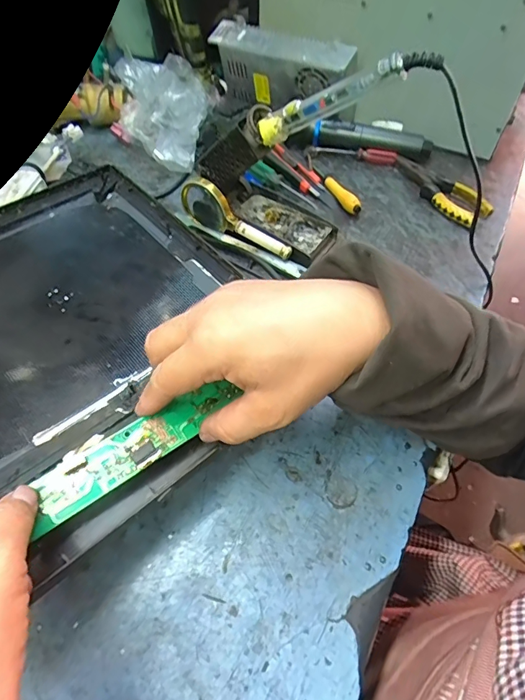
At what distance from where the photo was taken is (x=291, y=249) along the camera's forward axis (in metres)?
0.471

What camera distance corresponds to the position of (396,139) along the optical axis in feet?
2.093

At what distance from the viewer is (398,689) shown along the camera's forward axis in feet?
1.041

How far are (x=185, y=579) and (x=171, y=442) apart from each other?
0.103 m

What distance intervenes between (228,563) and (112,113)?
646 mm

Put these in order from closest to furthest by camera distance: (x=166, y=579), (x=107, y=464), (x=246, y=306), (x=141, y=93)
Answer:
(x=246, y=306)
(x=107, y=464)
(x=166, y=579)
(x=141, y=93)

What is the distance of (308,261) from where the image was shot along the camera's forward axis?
0.472 meters

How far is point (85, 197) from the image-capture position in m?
0.468

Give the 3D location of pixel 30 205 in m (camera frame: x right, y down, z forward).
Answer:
(-0.246, -0.153, 0.453)

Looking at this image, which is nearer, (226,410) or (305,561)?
(226,410)

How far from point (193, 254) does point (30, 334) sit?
161 mm

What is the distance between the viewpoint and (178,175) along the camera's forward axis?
60.3 centimetres

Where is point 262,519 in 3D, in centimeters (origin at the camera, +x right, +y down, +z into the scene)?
(0.0, 13.0, 33.0)

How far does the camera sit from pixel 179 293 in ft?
1.282

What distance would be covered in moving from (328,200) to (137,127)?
0.924 ft

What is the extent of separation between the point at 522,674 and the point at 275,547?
0.539ft

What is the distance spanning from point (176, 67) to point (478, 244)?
480mm

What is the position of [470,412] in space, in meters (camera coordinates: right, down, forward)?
(0.146, 0.044, 0.301)

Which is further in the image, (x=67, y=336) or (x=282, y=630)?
(x=67, y=336)

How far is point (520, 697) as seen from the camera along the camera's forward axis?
0.185 meters

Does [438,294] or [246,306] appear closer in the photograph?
[246,306]

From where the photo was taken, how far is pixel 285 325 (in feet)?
0.797

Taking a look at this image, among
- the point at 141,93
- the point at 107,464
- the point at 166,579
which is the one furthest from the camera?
the point at 141,93
